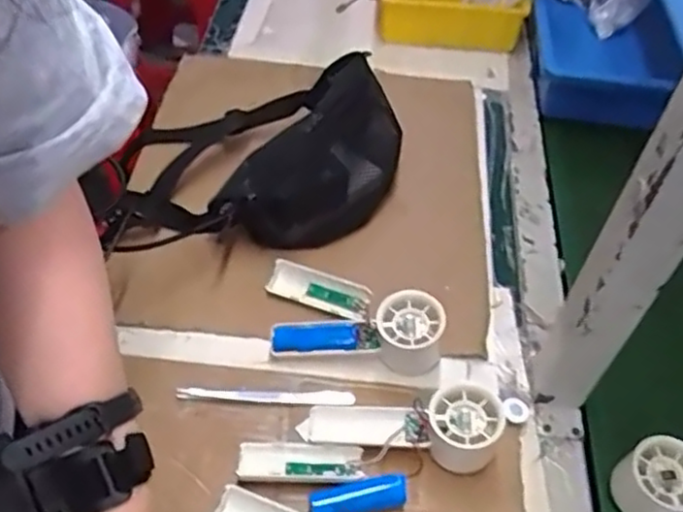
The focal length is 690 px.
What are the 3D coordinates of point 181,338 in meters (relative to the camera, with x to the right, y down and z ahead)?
(-0.143, 0.075, 0.613)

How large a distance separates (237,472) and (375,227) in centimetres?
34.5

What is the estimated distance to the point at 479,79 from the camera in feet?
2.999

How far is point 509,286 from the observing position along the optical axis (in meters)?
0.678

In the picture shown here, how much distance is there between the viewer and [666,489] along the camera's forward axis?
1.661 feet

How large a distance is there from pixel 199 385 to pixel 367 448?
6.02 inches

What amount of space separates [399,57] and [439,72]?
0.061 meters

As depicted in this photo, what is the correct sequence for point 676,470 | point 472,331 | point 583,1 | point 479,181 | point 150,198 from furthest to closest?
point 583,1 → point 479,181 → point 150,198 → point 472,331 → point 676,470

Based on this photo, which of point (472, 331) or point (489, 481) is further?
point (472, 331)

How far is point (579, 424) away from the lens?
1.886 ft

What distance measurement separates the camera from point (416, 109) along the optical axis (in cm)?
87.7

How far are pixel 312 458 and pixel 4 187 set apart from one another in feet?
1.024

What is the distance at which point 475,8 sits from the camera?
954 millimetres

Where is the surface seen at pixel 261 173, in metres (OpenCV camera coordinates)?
(-0.076, -0.078, 0.662)

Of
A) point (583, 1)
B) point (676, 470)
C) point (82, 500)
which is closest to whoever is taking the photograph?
point (82, 500)

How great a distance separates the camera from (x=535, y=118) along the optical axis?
874 mm

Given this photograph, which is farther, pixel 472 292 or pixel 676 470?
pixel 472 292

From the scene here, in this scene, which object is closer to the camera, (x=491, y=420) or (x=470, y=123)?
(x=491, y=420)

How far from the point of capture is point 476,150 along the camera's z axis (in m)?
0.813

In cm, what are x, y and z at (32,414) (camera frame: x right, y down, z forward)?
(-16.6, 8.5, 36.4)

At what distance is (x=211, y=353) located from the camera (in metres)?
0.600

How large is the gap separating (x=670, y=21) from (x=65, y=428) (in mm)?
1034

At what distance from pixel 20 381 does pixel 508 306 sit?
0.449m
